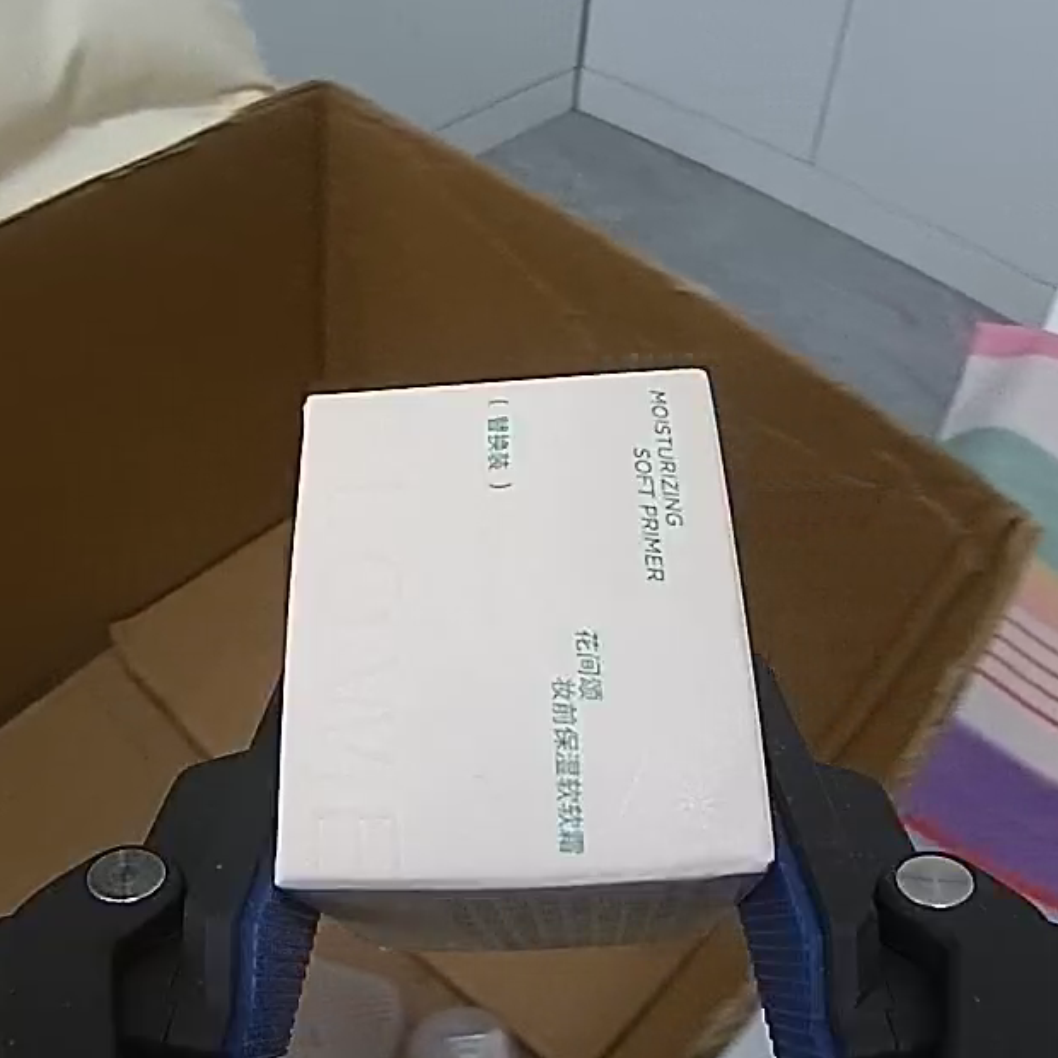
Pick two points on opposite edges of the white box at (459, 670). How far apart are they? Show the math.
Actual size ~ 4.1 cm
Edges: (284, 684), (752, 648)
Size in the image = sqrt((752 - 284)**2 + (684 - 648)**2) = 469 px
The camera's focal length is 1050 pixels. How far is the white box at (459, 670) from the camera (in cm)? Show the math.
Depth = focal length * actual size / size in the image = 1050 * 4.1 / 469 = 9.2 cm
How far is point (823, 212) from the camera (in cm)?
149.1
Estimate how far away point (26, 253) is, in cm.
29.0
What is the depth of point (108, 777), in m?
0.377
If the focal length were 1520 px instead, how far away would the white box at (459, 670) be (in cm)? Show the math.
Depth = focal length * actual size / size in the image = 1520 * 4.1 / 469 = 13.3 cm
